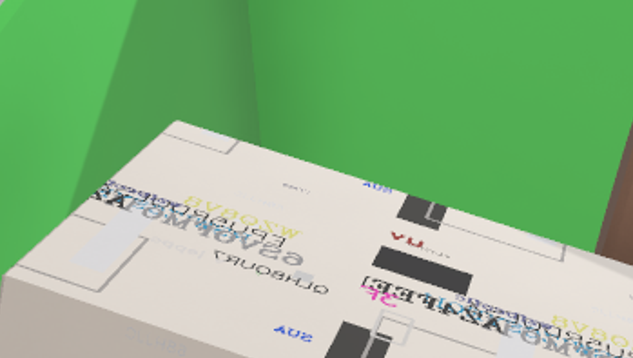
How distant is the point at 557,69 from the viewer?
44.4cm

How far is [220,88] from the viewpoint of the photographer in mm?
454

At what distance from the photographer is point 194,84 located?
0.430m

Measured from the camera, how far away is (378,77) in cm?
46.9

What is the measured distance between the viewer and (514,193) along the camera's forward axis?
19.13 inches

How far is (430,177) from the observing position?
493 millimetres

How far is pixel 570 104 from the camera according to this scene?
0.452 metres

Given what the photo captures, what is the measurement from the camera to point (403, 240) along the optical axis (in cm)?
28.7

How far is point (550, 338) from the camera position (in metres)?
0.262
